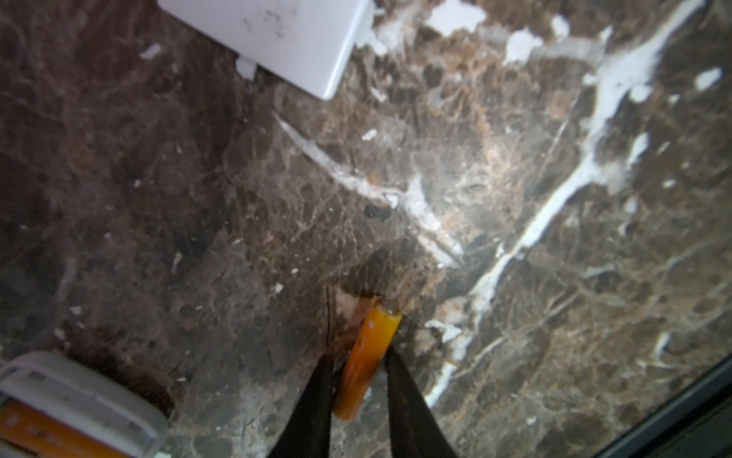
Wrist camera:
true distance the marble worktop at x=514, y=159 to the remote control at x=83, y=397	155 millimeters
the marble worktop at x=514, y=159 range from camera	79 millimeters
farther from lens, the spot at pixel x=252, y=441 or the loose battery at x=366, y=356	the spot at pixel x=252, y=441
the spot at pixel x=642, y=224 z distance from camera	86 millimeters
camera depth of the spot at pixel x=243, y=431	104 millimeters
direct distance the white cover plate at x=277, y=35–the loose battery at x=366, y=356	91 millimeters
